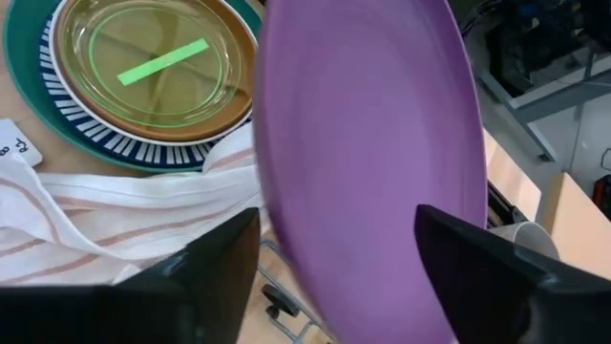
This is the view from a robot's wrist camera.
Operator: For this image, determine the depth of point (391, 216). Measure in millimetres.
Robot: 161 millimetres
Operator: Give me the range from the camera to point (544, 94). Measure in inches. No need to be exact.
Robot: 81 inches
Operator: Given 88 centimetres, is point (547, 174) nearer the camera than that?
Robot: nope
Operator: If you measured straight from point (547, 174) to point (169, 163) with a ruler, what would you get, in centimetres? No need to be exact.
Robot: 260 centimetres
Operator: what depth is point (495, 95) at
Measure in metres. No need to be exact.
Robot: 2.14 metres
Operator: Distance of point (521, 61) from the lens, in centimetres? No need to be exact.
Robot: 222 centimetres
